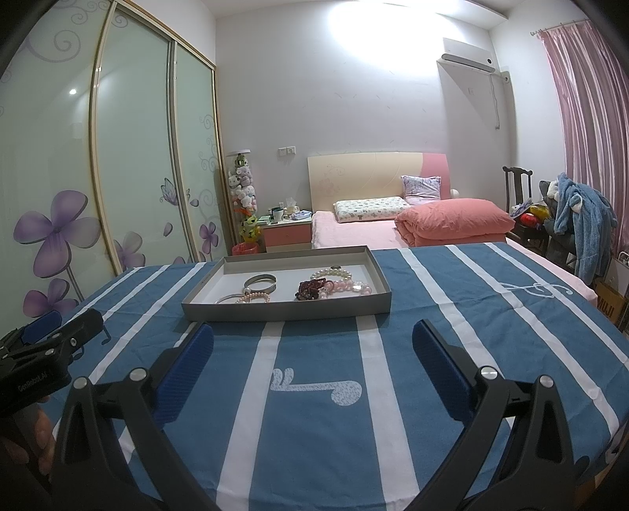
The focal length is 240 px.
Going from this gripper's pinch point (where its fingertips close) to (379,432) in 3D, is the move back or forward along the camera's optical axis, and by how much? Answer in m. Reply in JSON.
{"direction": "forward", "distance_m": 0.033}

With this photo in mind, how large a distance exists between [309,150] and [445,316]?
2.215 metres

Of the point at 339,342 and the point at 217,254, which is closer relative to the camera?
the point at 339,342

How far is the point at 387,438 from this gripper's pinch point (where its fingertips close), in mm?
136

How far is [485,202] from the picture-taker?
121.2cm

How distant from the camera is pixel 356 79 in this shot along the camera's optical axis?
1.918 meters

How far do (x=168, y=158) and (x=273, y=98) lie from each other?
50.08 inches

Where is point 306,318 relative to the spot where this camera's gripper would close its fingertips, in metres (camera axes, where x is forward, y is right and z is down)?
(0.204, -0.012, 0.051)

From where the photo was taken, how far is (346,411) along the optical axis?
0.621ft

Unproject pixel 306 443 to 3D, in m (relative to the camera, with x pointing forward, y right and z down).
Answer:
(0.161, -0.006, 0.160)

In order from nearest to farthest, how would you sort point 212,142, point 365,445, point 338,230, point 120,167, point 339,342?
point 365,445, point 339,342, point 120,167, point 338,230, point 212,142

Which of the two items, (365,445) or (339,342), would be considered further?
(339,342)

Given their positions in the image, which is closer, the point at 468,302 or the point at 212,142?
the point at 468,302

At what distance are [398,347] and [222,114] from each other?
2.598 meters

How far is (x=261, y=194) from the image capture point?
7.696 ft

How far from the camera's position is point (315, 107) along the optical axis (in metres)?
2.045

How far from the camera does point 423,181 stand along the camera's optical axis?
6.894 ft

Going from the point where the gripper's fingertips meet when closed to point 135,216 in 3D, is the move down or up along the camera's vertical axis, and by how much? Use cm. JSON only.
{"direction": "up", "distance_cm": 25.6}

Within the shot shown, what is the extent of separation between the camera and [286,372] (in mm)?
246

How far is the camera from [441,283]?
38.3 centimetres

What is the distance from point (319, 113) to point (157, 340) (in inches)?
92.50

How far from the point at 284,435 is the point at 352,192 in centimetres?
226.3

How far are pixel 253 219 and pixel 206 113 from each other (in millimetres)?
1161

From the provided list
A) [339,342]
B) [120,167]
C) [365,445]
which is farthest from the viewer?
[120,167]

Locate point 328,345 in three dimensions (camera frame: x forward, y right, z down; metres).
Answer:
(0.281, 0.018, 0.109)

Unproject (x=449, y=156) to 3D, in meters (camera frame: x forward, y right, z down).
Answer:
(2.150, 1.469, -1.077)

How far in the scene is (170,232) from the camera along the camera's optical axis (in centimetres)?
140.1
